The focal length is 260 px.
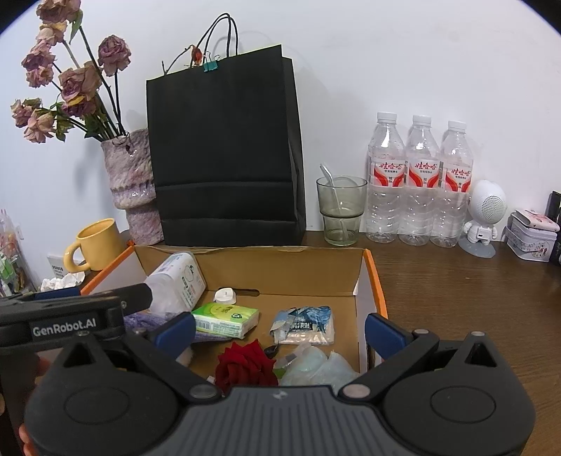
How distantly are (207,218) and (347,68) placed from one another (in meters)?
0.356

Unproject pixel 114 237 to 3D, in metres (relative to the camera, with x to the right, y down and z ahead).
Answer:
(-0.333, -0.031, 0.442)

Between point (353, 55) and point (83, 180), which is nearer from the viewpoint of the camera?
point (353, 55)

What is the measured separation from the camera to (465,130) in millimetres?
317

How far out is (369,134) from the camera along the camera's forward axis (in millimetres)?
404

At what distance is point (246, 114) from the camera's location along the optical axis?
330mm

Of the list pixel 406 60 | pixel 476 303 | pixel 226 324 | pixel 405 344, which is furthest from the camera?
pixel 406 60

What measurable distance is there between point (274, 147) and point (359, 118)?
177mm

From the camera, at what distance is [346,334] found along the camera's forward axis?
0.886ft

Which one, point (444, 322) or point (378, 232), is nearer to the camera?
point (444, 322)

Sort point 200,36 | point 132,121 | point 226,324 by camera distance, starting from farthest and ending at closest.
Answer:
1. point 132,121
2. point 200,36
3. point 226,324

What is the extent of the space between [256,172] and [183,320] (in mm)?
293

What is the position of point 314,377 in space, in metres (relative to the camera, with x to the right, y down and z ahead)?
(0.023, 0.086, 0.164)

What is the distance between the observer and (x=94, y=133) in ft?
1.237

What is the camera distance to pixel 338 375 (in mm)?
166

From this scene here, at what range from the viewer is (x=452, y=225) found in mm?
393

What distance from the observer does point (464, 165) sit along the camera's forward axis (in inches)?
13.11

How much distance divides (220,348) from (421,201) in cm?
37.6

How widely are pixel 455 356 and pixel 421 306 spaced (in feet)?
0.866

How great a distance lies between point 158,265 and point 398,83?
1.590 feet

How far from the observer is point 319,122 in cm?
41.3

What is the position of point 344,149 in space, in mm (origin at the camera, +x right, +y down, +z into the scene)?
(113, -184, 428)

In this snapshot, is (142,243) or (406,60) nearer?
(406,60)
